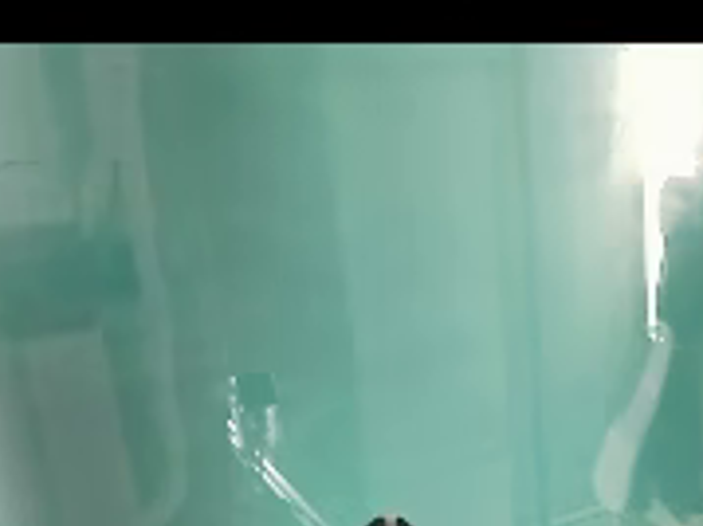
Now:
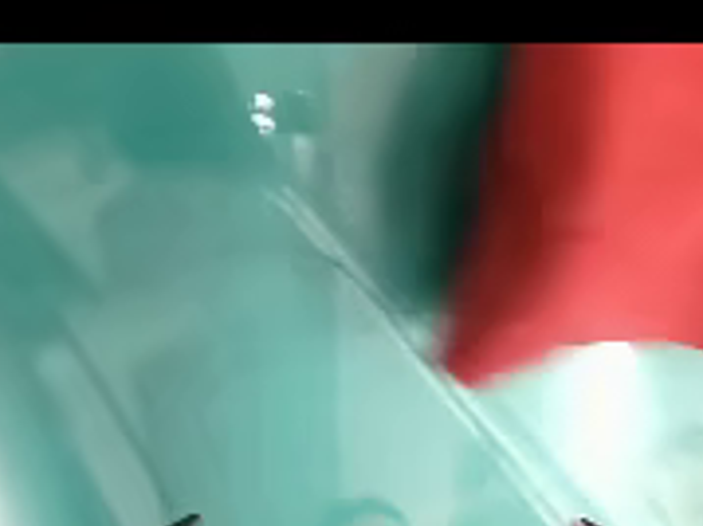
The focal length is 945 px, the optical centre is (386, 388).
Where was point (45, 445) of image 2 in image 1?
out of view
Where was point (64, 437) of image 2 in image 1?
out of view
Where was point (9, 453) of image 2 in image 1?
out of view
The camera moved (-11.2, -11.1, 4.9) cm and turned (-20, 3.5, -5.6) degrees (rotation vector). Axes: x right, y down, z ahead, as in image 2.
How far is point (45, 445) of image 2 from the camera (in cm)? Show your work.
Match in image 1: out of view, so can't triangulate
Depth ~ 21.0 cm
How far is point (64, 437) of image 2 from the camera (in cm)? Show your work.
Match in image 1: out of view, so can't triangulate
Depth ~ 21.1 cm
